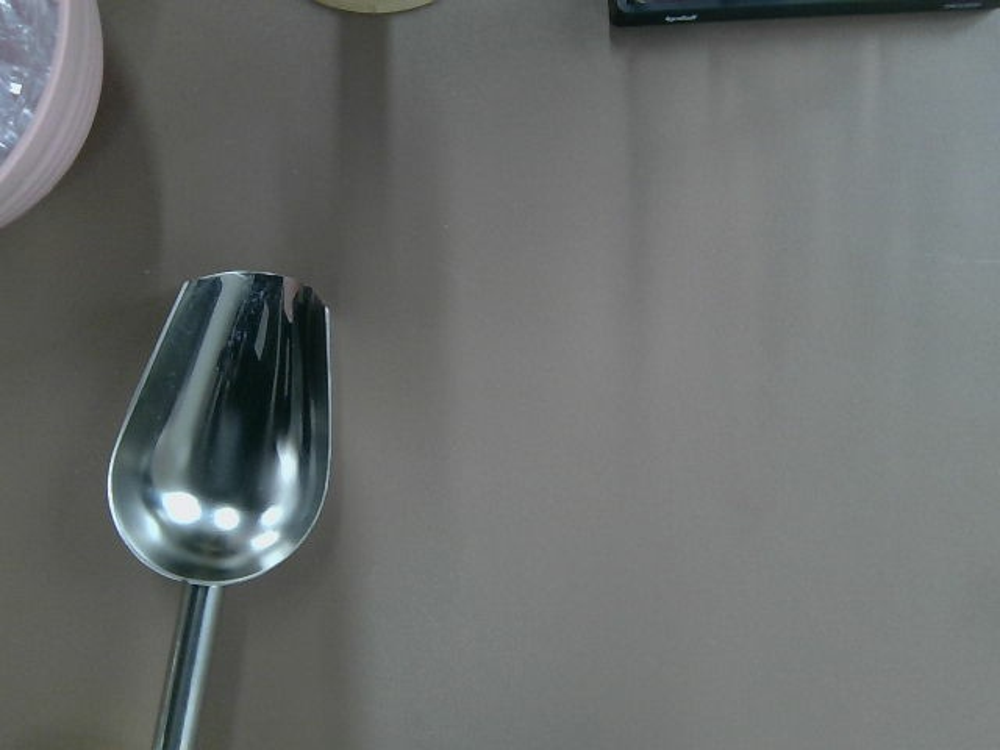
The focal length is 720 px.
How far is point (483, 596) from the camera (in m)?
0.376
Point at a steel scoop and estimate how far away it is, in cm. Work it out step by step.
Pixel: (221, 461)
Endpoints: (110, 471), (300, 543)
Span in the image = sqrt((300 - 110)^2 + (543 - 471)^2) = 203 px
Actual span ≈ 9.1 cm
Distance = focal length * actual span / span in the image = 720 * 9.1 / 203 = 32.3 cm
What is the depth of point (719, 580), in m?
0.383
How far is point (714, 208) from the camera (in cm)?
37.4
